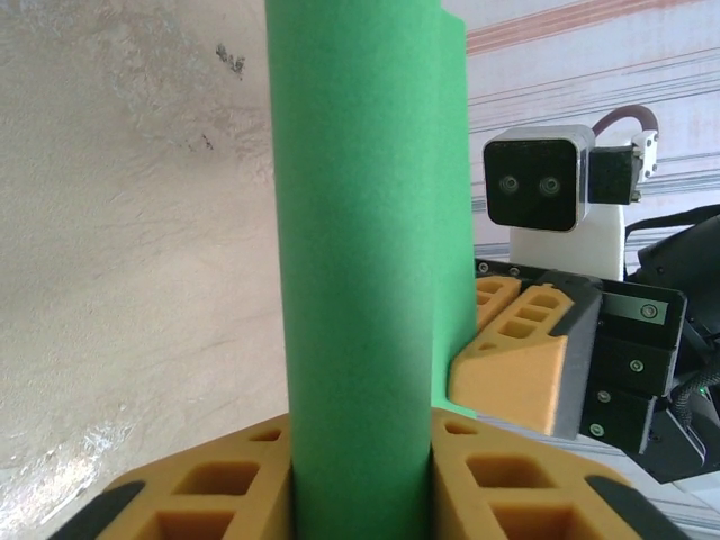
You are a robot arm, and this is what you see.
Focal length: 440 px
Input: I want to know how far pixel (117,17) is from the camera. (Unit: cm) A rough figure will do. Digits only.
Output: 24
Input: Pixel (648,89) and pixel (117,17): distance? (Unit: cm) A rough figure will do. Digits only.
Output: 58
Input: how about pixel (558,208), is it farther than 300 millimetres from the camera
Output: No.
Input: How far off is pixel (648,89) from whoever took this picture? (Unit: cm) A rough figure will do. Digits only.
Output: 54
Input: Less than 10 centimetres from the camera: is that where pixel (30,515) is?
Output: No.
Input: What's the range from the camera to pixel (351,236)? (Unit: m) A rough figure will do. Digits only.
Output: 0.06
